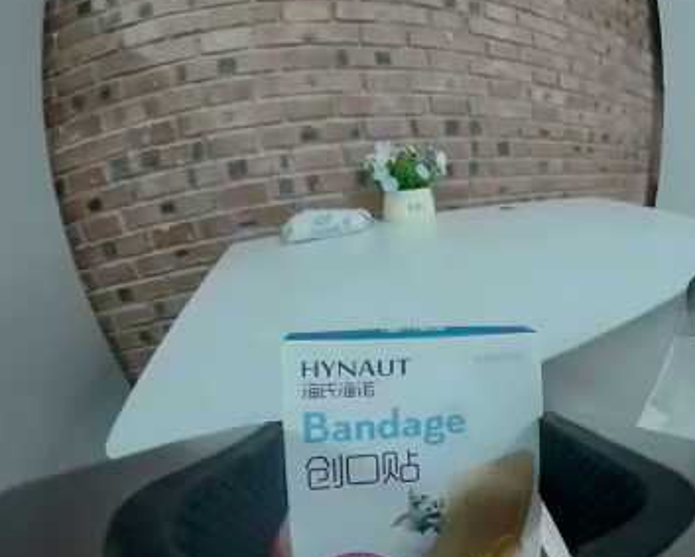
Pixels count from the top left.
- depth of the point at 416,463: 0.08 m.
- the point at 365,174 z distance from camera: 0.72 m.
- the point at 416,463–the point at 451,20 distance: 0.95 m.
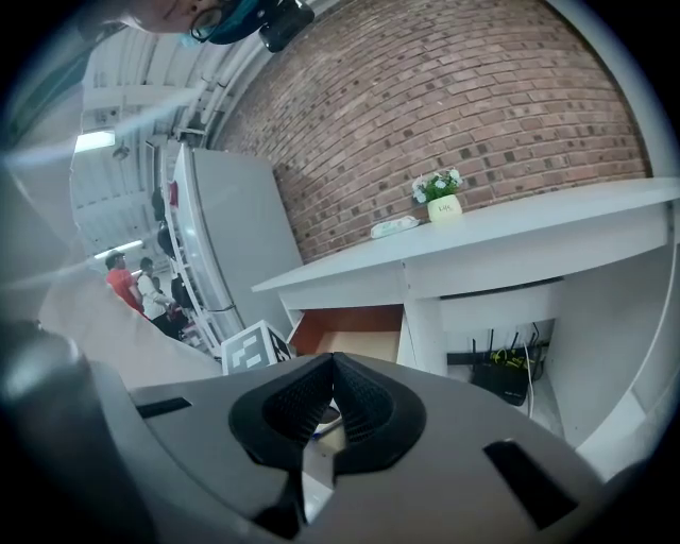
- depth of the point at 406,293: 0.22 m.
- the point at 376,177 z distance from camera: 0.67 m.
- the point at 376,177–the point at 323,238 distance: 0.44 m.
